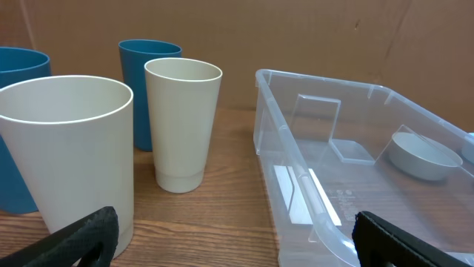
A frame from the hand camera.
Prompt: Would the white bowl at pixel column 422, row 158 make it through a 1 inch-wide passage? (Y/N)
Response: N

